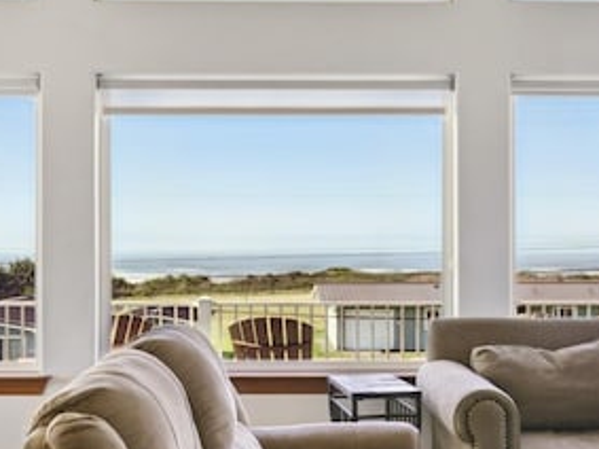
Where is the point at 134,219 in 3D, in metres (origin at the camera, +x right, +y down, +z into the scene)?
(-0.83, -0.03, 4.95)

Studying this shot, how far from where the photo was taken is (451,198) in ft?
16.2

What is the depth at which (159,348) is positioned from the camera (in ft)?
8.92

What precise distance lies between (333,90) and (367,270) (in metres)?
0.92

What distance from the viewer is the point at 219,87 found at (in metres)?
4.88

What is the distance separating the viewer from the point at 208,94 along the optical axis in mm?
4939

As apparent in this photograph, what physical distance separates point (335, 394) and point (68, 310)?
136 centimetres

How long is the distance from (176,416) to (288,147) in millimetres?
2814

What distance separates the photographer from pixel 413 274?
500 cm

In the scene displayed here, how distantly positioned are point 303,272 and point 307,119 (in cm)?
77

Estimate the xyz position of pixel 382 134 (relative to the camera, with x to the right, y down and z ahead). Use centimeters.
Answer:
(41, -45, 500)

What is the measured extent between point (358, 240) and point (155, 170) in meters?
1.08

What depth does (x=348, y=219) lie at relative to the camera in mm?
5003

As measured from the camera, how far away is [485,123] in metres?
4.86

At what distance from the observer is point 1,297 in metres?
4.91

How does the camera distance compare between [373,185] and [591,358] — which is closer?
[591,358]

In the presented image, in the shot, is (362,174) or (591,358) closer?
(591,358)

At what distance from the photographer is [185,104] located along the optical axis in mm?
4957

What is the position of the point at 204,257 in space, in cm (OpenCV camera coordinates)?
(-48, 17, 497)

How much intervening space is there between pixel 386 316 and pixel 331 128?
0.99 metres
